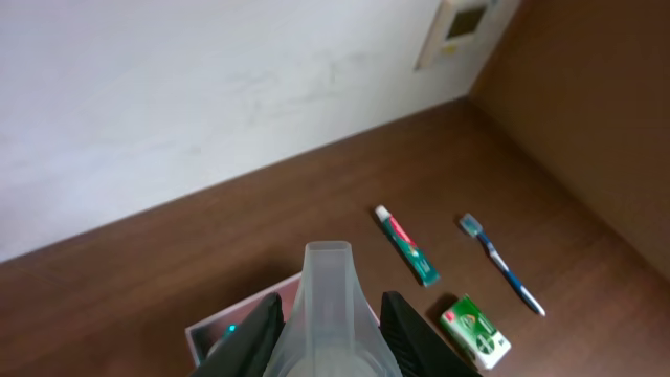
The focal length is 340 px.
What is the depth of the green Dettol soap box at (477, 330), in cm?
48.7
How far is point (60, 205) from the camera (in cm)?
44.1
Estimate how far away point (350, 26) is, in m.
0.47
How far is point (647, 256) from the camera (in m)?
0.62
